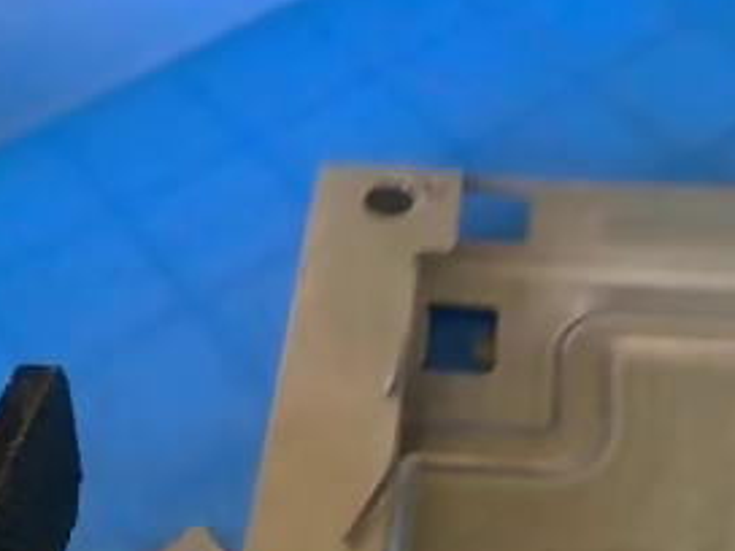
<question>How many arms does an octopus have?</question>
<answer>An octopus has eight arms.</answer>
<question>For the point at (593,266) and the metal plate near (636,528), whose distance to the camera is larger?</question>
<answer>The point at (593,266) is the farther one.</answer>
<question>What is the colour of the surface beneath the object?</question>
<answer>Bright blue</answer>
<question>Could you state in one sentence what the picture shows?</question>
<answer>The picture shows a close view of the corner of a formed sheet-metal part against a patterned background, with a dark pointed object at the left edge.</answer>
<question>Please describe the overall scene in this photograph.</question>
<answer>A thin metal part with a raised contour, a round hole and rectangular cut-outs occupies the right side of the view. It is positioned over a blue surface marked with a faint grid of darker lines. A dark, tapered object, which appears to be a gripper finger, is visible at the lower left edge.</answer>
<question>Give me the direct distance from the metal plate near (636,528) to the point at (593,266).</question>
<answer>Close to 6.3 cm.</answer>
